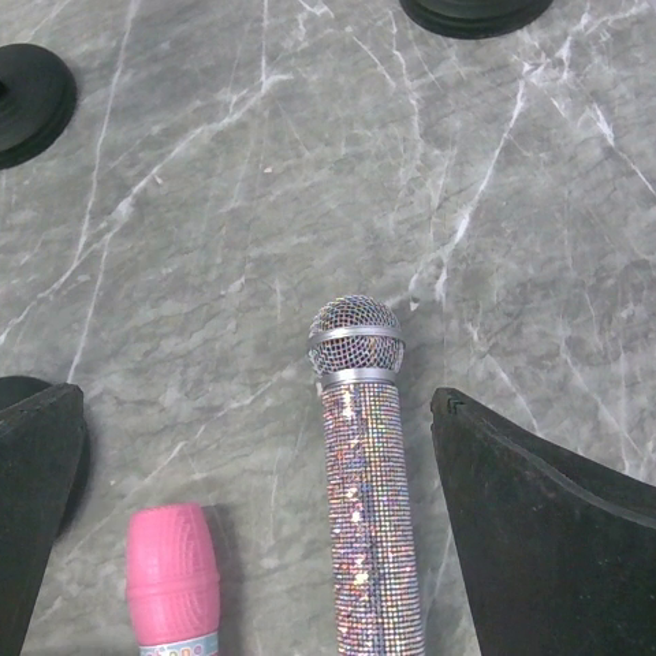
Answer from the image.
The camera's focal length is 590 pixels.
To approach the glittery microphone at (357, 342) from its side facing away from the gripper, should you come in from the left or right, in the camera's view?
right
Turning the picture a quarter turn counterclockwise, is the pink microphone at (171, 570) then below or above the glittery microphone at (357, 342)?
below
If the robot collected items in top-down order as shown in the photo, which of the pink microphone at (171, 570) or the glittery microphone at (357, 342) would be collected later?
the pink microphone
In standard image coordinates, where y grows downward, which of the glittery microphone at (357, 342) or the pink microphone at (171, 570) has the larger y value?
the pink microphone
